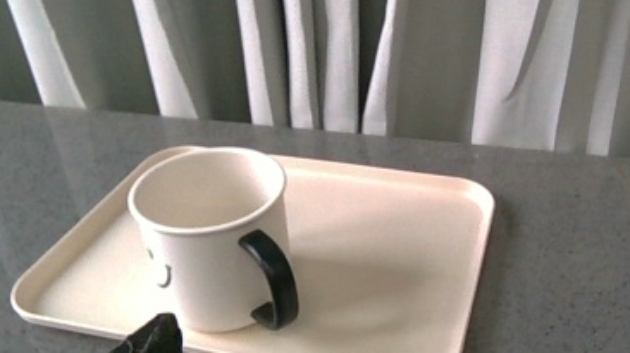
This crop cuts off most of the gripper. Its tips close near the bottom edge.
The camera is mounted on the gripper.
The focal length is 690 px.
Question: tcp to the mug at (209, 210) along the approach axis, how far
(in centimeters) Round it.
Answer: The mug at (209, 210): 31 centimeters.

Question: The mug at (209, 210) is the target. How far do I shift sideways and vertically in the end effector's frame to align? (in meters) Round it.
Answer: The alignment correction needed for the mug at (209, 210) in the gripper's own frame is 0.14 meters to the left and 0.17 meters down.

